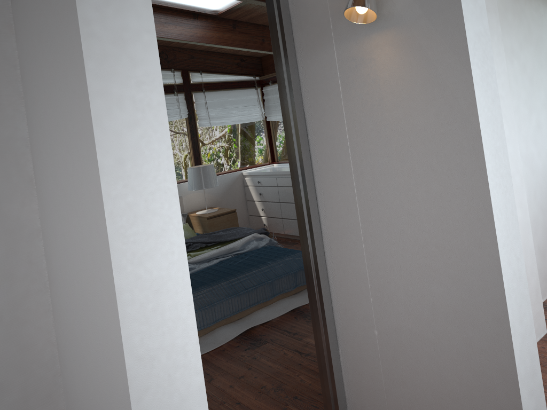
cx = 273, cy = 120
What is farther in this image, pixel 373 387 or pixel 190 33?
pixel 190 33

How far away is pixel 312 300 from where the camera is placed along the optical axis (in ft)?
6.70

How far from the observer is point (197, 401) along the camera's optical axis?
963mm

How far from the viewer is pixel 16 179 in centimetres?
128

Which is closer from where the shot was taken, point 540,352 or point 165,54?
point 540,352

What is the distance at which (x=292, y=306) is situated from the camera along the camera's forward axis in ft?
12.2

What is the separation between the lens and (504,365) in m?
1.46

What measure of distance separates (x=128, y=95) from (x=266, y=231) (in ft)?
13.3

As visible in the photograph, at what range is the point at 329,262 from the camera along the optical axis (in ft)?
6.63

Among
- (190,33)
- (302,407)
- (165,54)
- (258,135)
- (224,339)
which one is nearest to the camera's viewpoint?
(302,407)

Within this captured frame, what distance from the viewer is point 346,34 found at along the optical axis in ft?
5.96

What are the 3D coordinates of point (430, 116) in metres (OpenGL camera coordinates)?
(0.53, 0.01, -1.57)

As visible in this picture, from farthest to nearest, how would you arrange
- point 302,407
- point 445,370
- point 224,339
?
point 224,339, point 302,407, point 445,370

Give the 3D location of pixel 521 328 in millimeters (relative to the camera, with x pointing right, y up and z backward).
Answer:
(783, -658, -1474)

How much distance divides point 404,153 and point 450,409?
0.90m

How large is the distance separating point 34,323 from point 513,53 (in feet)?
10.7

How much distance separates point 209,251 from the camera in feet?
14.7

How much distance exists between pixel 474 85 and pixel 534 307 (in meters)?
1.97

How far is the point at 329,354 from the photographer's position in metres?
2.01

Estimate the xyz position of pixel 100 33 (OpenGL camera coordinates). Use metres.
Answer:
(-0.34, 0.17, -0.92)

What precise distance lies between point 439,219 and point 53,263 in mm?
1202

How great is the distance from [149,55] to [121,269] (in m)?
0.43

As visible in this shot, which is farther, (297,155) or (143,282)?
(297,155)
